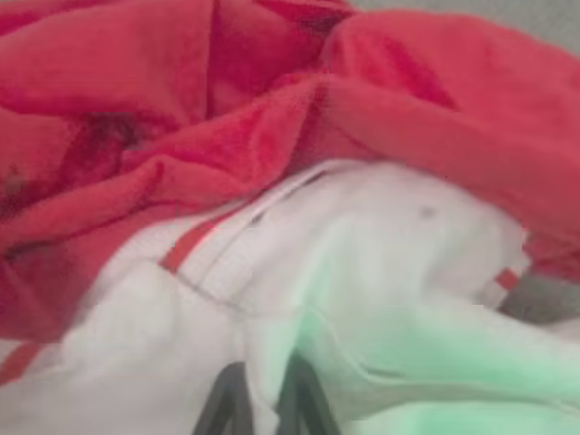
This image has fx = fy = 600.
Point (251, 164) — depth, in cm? Around 13.4 centimeters.
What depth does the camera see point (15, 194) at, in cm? Around 13.4 centimeters.
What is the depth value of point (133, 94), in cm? Around 13.9 centimeters.
